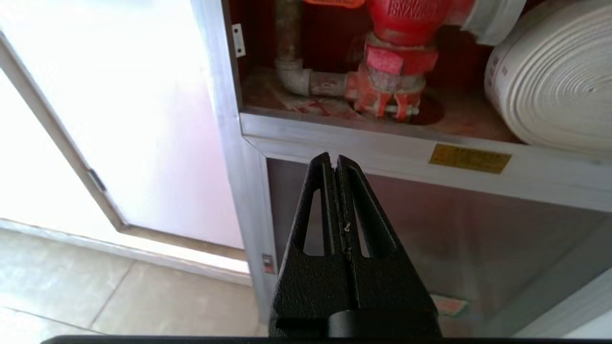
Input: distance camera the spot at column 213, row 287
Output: It's 1214 mm away.
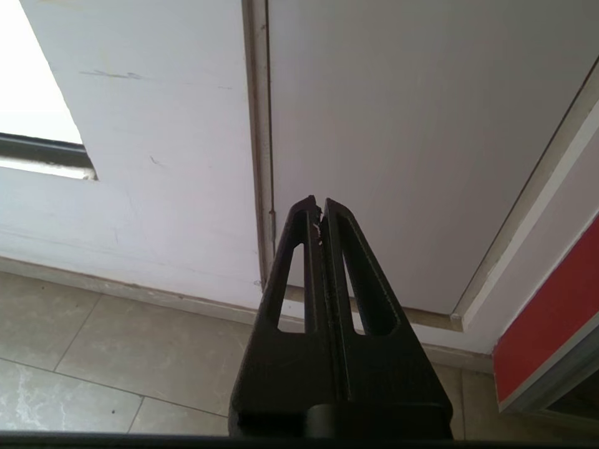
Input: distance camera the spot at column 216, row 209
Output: It's 941 mm away.
